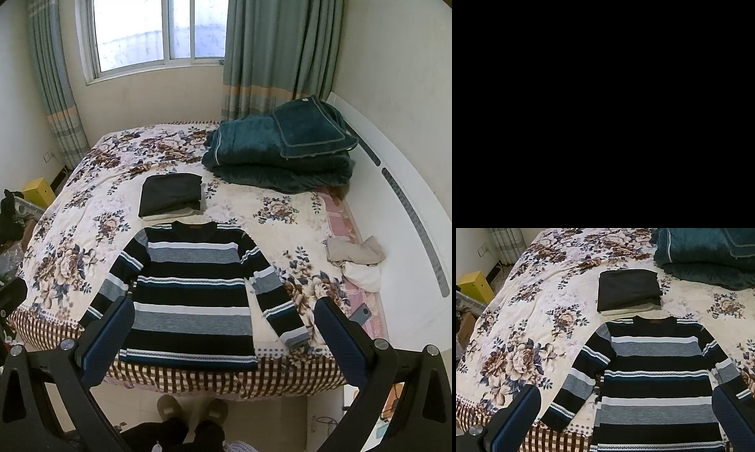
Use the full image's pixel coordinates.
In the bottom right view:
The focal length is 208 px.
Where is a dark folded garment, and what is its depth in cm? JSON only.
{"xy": [629, 291], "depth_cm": 89.4}
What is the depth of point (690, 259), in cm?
92.3
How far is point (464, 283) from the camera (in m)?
1.304
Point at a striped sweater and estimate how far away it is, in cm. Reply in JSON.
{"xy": [658, 392], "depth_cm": 65.1}
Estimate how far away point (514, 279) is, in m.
1.099
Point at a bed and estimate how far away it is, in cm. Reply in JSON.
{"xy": [542, 284], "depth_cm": 103.9}
